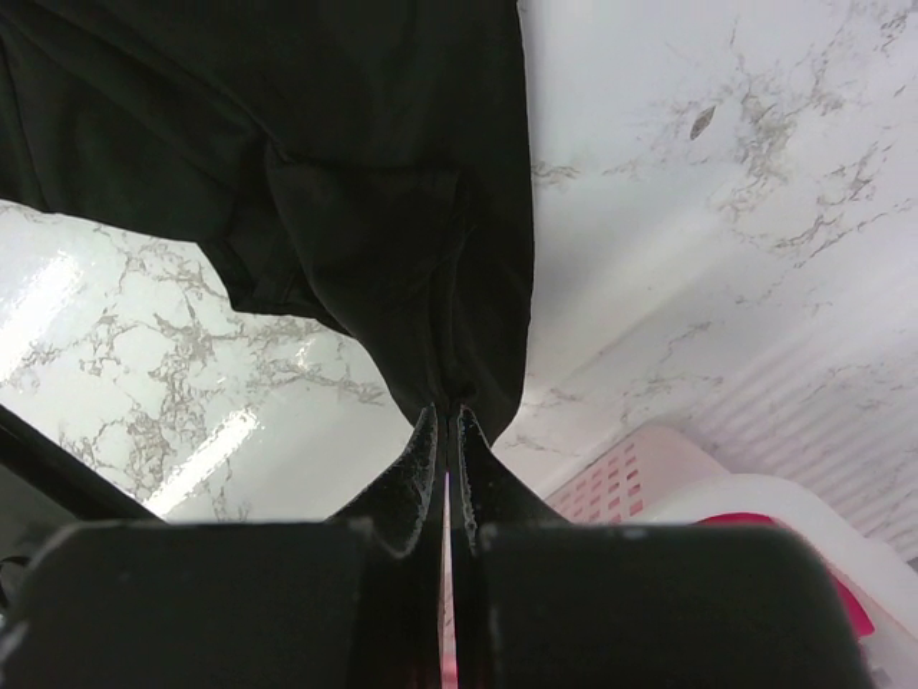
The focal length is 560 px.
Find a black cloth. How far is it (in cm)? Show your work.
Position in the image: (336, 144)
Endpoints: (91, 219), (531, 219)
Apparent span = 531 − 91 = 440 px
Actual span ≈ 19.5 cm
Distance = focal length × actual span ÷ apparent span = 560 × 19.5 ÷ 440 = 24.8 cm
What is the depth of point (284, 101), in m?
0.226
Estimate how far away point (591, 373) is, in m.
0.279
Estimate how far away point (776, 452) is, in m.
0.291
